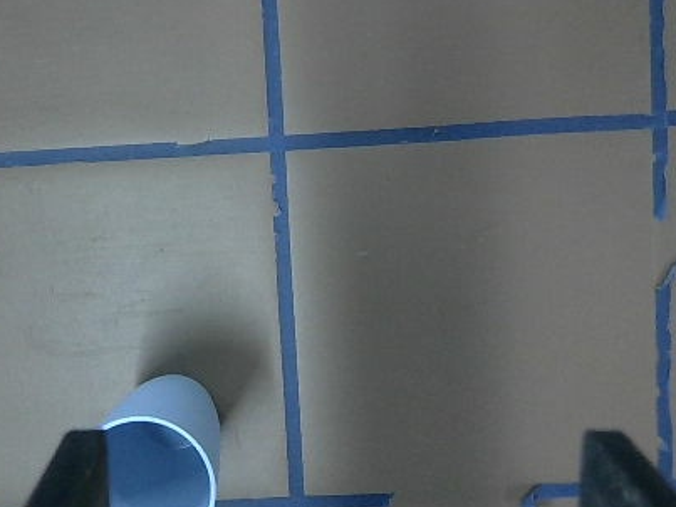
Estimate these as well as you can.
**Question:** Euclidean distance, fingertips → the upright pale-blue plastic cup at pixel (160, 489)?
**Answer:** 35.9 centimeters

